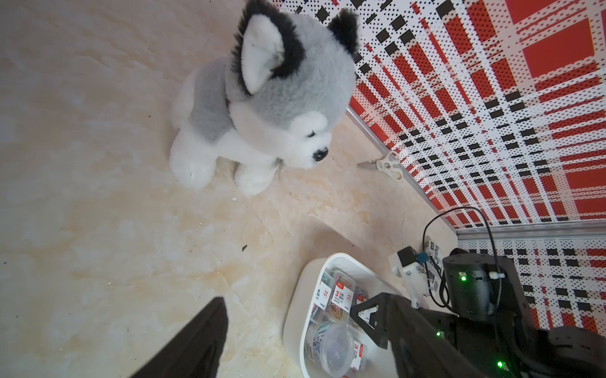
- how far ahead along the gripper direction is the plush dog
In m, please.
= 0.102
- Work out how much the end effector should move sideways and vertically to point at the plush dog. In m, please. Use signs: + is right and up.
= [-0.034, 0.067]
